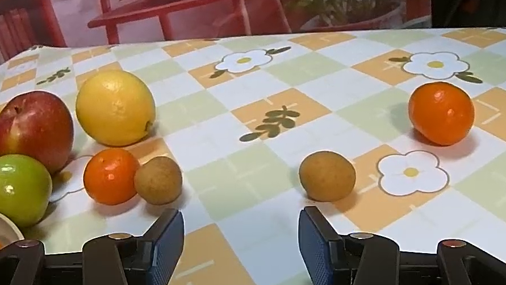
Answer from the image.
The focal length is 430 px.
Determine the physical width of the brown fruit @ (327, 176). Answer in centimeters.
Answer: 2.9
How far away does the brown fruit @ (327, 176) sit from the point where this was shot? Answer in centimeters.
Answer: 20.4
